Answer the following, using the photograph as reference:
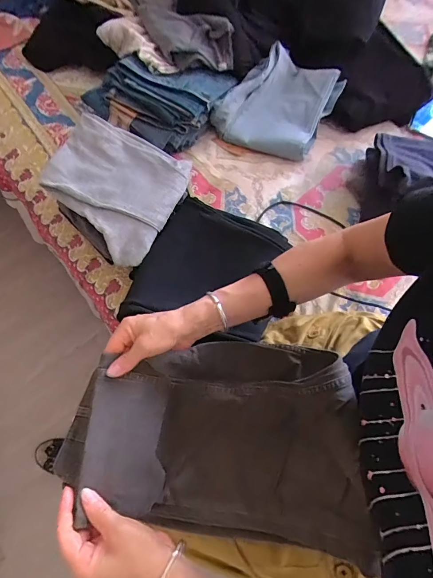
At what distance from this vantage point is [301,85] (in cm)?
82.1

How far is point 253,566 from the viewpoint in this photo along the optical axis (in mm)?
448

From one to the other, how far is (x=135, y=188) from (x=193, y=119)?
0.257 meters

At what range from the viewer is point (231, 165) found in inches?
30.91

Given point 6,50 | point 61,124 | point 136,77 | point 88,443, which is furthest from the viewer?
point 6,50

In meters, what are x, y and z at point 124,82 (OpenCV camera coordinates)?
(-0.201, -0.453, 0.749)

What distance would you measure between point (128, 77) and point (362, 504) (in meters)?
0.863

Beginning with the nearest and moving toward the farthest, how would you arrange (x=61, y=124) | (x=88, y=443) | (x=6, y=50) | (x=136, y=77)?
(x=88, y=443) → (x=136, y=77) → (x=61, y=124) → (x=6, y=50)

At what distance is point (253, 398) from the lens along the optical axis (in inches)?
18.06

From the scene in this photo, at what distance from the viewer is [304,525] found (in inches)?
15.72

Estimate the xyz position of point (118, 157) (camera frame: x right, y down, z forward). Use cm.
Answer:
(-18.6, -24.8, 64.5)

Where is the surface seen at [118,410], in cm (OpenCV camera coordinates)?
(-11.4, 14.3, 39.9)

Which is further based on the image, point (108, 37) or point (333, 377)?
point (108, 37)

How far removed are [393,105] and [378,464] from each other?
843mm

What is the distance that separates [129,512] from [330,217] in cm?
62.1

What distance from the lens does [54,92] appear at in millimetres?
899

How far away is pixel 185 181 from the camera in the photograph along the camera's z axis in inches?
25.13

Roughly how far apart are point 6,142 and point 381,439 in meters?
0.983

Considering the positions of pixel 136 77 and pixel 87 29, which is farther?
pixel 87 29

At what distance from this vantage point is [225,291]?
427mm

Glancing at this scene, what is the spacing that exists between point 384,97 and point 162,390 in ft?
2.654

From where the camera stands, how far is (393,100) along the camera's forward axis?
0.809 metres

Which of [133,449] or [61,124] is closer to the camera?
[133,449]
